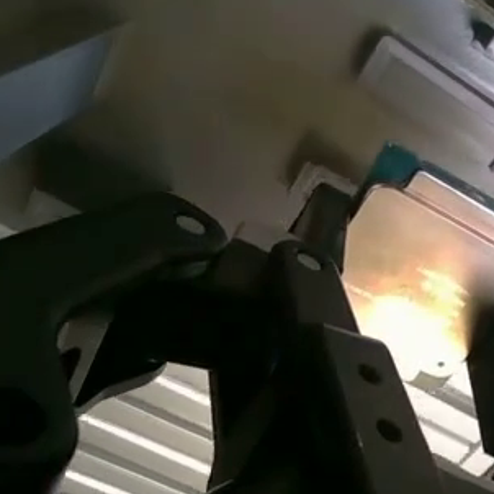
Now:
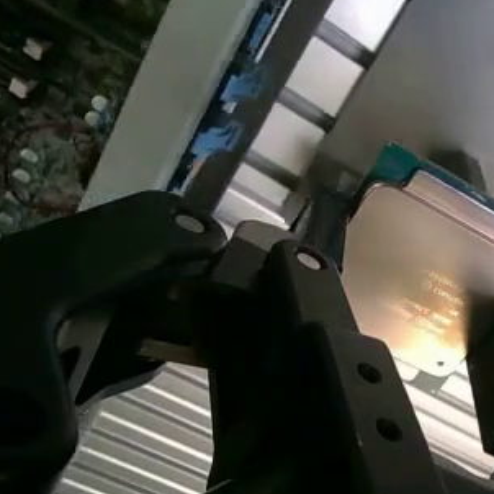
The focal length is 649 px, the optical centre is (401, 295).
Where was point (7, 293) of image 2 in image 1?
on the gripper
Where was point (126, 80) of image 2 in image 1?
out of view
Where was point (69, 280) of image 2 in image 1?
on the gripper
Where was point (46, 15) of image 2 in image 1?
out of view
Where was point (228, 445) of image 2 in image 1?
on the gripper
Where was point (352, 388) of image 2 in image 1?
on the gripper
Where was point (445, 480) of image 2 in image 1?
on the gripper
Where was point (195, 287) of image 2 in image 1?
on the gripper
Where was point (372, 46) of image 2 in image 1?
out of view
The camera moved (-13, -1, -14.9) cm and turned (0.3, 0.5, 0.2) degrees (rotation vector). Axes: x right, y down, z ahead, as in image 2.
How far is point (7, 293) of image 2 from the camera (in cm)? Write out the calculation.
Match in image 1: it moves with the camera, so can't triangulate
Estimated depth ≈ 7.5 cm
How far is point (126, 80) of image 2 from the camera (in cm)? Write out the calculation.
Match in image 1: out of view, so can't triangulate
Estimated depth ≈ 31.0 cm
